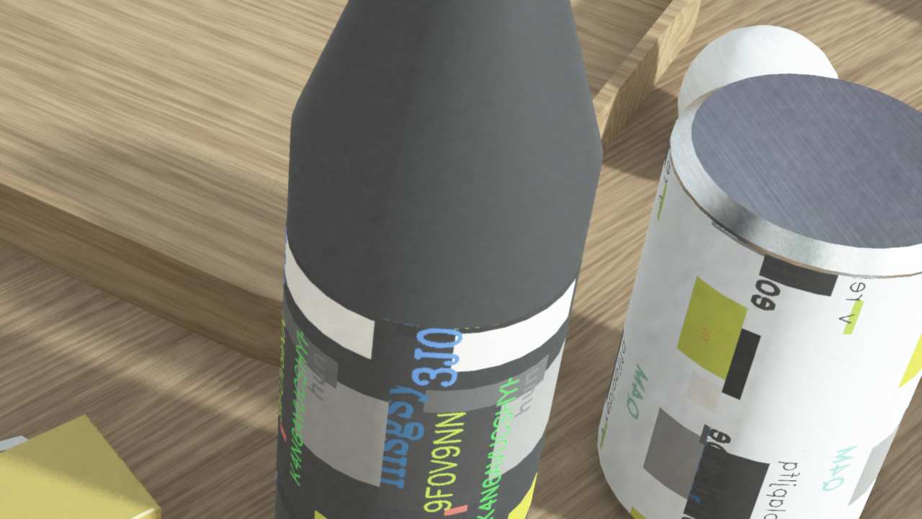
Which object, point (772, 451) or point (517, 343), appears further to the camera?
point (772, 451)

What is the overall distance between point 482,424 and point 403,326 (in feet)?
0.107

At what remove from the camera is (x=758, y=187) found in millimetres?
332

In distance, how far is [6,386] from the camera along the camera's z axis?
411 mm

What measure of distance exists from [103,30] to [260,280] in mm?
144

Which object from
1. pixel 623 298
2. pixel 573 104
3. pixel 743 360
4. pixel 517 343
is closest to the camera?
pixel 573 104

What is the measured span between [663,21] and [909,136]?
0.202 meters

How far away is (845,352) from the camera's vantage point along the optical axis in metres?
0.334

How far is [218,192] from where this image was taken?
47.9 cm

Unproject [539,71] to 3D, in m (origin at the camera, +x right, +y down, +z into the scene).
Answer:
(0.014, -0.033, 0.259)

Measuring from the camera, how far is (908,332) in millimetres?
336

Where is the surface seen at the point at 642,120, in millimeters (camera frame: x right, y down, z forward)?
(65, -50, 540)

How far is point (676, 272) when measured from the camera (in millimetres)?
346

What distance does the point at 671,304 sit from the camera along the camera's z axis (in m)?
0.351

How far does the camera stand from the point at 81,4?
0.552 metres

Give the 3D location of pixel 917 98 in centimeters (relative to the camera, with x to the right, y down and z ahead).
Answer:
(17.4, -6.1, 57.1)

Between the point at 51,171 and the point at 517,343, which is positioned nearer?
the point at 517,343

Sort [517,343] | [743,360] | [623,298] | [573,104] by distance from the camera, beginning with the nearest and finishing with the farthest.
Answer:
[573,104] → [517,343] → [743,360] → [623,298]

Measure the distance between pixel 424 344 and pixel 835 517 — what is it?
0.490 feet

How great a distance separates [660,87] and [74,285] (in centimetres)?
23.1

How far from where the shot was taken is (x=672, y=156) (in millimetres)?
344

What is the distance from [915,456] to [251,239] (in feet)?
0.679
